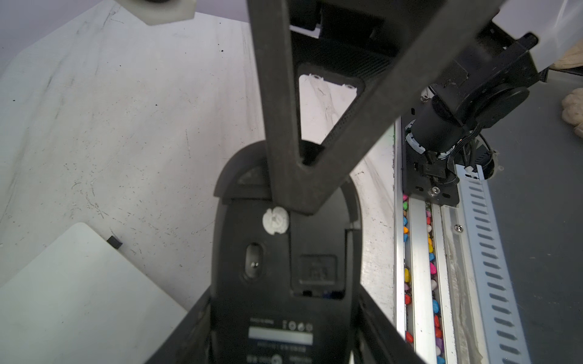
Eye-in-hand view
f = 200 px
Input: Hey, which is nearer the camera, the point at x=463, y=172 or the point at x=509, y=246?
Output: the point at x=509, y=246
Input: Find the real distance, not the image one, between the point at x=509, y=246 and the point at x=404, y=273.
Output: 14.3 cm
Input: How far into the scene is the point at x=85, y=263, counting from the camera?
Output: 21.3 cm
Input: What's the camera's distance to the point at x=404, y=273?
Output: 24.1 cm
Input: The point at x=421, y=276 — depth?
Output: 23.8 cm
